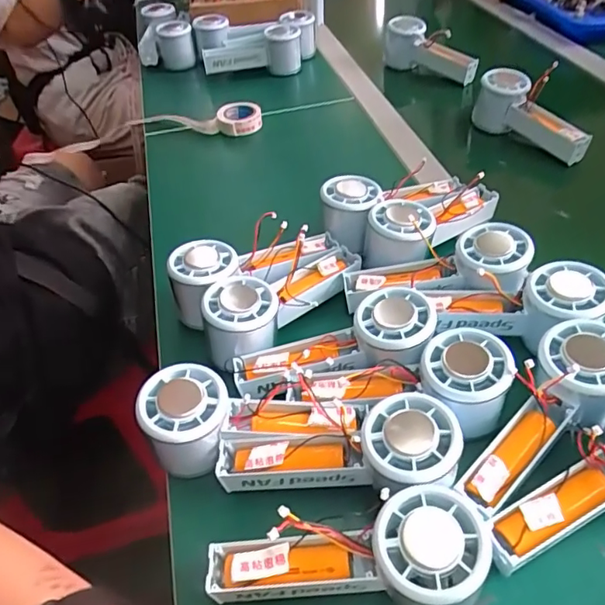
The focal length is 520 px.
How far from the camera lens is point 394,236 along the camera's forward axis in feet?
1.430

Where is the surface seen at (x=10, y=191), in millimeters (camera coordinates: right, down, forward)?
(-438, -166, 780)

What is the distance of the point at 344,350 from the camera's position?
0.383 meters

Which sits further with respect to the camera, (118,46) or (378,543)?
(118,46)

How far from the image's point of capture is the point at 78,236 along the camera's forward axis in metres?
0.605

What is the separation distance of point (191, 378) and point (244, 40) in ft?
2.068

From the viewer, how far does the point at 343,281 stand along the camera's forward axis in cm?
44.5

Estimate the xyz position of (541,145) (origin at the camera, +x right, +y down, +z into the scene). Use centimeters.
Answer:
(27.9, -18.3, 60.6)

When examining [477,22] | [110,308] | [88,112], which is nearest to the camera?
[110,308]

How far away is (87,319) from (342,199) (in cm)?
30.3

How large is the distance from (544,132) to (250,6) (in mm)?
503

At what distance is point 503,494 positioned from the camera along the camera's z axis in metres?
0.305

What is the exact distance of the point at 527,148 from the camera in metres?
0.628

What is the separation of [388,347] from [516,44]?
0.835 metres

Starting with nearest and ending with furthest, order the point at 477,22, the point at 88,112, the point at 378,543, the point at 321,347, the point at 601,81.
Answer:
the point at 378,543 → the point at 321,347 → the point at 601,81 → the point at 477,22 → the point at 88,112

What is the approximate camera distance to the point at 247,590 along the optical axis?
0.936ft

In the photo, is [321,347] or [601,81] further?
[601,81]

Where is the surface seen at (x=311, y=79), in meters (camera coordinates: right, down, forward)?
(0.015, -0.368, 0.858)

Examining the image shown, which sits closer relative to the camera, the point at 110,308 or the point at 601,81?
the point at 110,308

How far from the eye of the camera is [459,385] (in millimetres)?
330

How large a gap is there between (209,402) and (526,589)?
0.708ft

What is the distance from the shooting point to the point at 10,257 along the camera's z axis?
1.695ft

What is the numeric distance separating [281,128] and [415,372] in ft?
1.475
